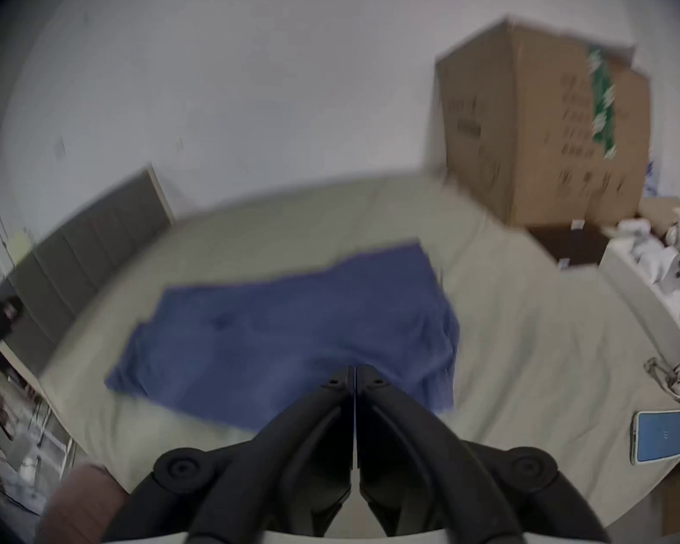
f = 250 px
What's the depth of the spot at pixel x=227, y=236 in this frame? 740 millimetres
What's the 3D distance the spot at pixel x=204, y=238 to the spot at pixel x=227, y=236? 124 millimetres
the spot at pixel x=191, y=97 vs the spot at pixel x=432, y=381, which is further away the spot at pixel x=191, y=97
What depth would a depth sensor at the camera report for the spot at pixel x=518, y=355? 253 millimetres
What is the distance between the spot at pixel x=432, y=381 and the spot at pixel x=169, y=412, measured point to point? 379 millimetres
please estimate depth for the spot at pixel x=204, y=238 782 millimetres
